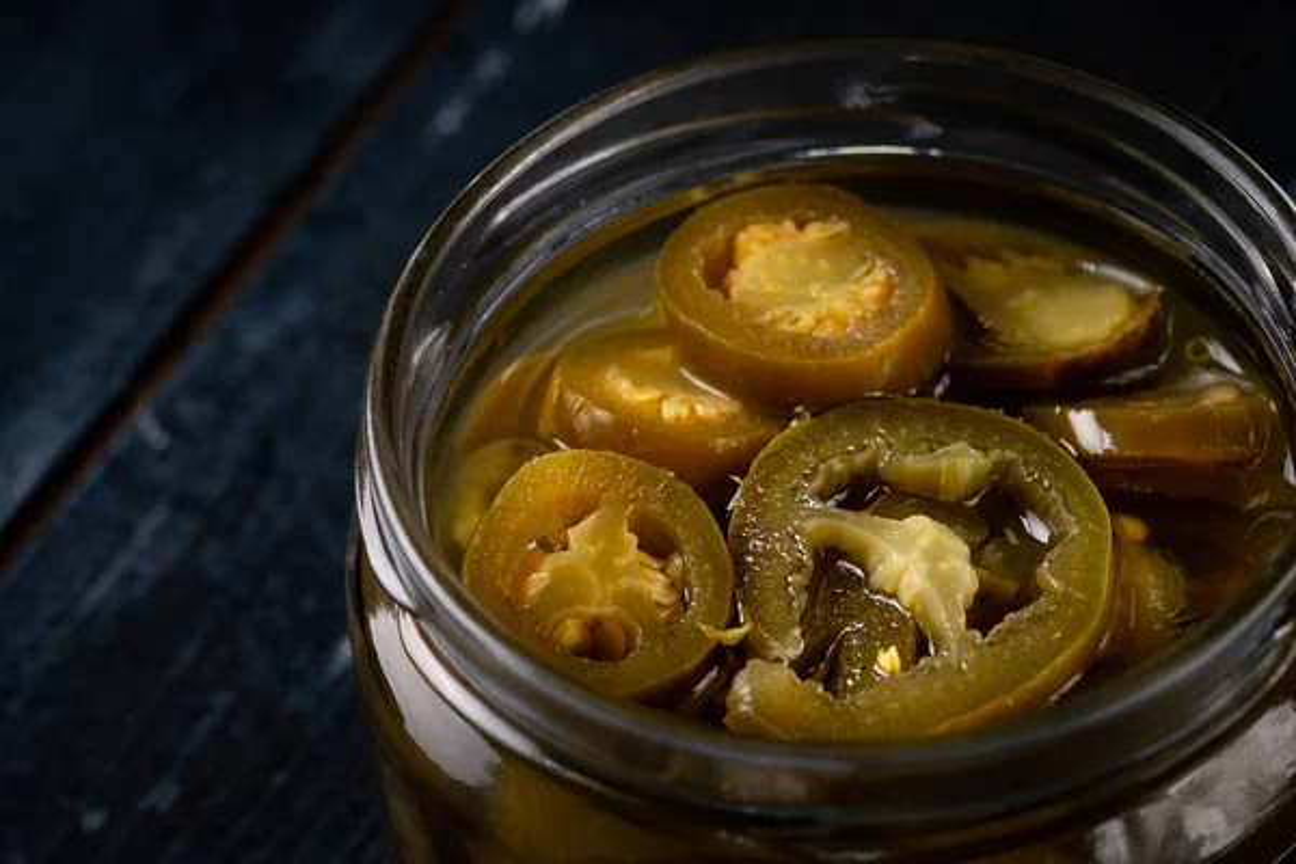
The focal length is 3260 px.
Width across the green pepper slice located at 916,569, please.
A: 2.2 in
B: 4.9 in
C: 1.0 in
C
